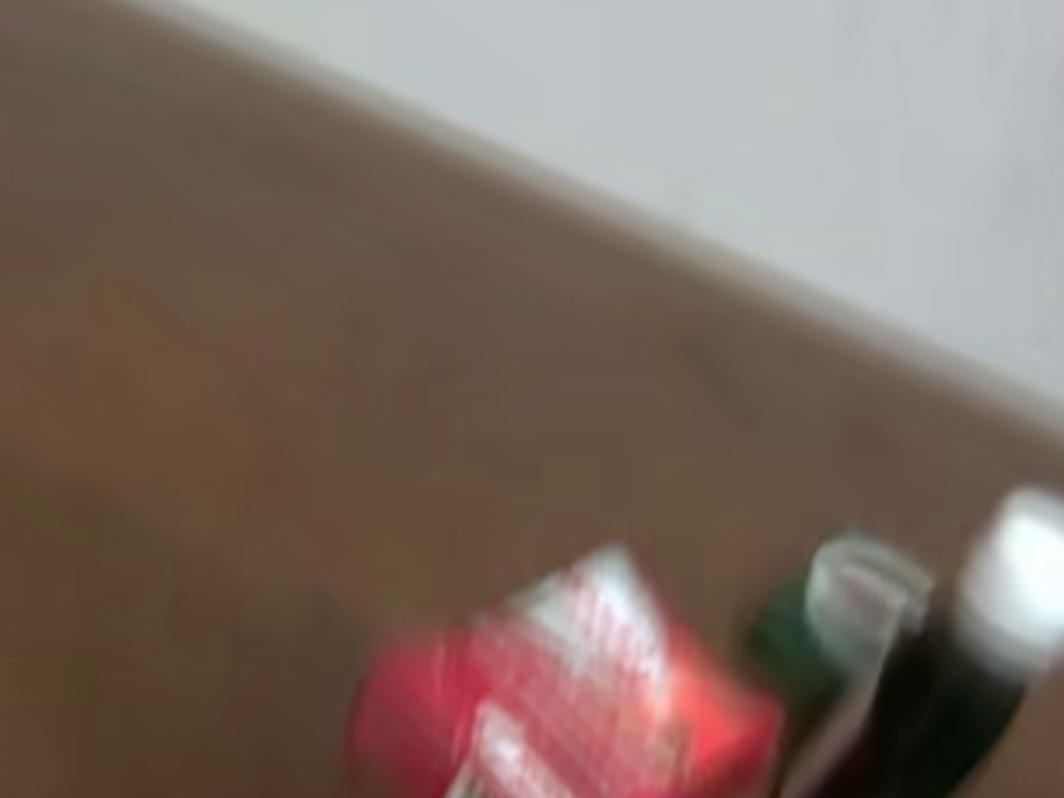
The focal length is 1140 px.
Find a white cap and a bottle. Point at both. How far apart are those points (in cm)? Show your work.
White cap: pixel (1044, 558), depth ≈ 25.3 cm
Bottle: pixel (918, 722), depth ≈ 26.9 cm
Difference across the image ≈ 4.6 cm
Depth difference = 26.9 − 25.3 = 1.6 cm
Distance = √(difference across the image² + depth difference²) = √(4.6² + 1.6²) = 4.9 cm
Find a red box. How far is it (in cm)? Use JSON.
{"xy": [554, 722], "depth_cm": 26.9}
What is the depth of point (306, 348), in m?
0.422
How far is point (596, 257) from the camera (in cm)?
57.1
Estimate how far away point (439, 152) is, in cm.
60.7
